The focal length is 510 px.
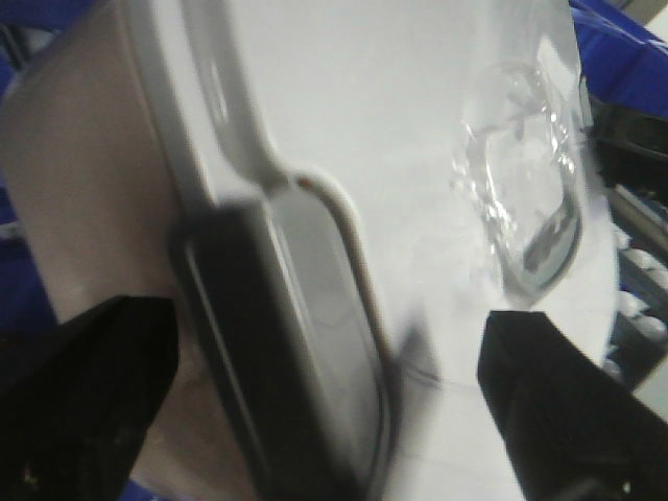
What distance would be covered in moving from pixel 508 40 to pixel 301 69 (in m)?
0.112

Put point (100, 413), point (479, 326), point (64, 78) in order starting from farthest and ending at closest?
point (479, 326) > point (64, 78) > point (100, 413)

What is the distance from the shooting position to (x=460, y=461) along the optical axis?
5.57 inches

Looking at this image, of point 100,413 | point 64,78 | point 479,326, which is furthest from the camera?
point 479,326

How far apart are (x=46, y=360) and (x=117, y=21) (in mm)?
56

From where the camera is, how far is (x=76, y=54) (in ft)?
0.307

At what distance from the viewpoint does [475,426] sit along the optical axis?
147 mm

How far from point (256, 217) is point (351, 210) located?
3.5cm

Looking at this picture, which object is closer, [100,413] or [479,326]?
[100,413]

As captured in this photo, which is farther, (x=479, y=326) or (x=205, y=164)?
(x=479, y=326)

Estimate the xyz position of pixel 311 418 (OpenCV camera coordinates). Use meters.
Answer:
(-0.002, 0.032, 0.087)

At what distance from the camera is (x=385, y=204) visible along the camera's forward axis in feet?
0.395

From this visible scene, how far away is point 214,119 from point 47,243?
0.062m

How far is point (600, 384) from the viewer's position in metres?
0.086

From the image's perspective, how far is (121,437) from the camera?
8.5cm

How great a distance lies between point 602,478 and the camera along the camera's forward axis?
0.226 ft

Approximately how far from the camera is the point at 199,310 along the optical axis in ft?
0.260

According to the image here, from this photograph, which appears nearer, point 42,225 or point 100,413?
point 100,413

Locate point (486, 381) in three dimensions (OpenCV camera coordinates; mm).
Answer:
(35, 33, 109)

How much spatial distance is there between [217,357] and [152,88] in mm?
45

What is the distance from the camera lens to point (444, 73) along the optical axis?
0.490 ft

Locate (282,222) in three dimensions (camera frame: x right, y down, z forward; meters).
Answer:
(-0.006, -0.001, 0.082)
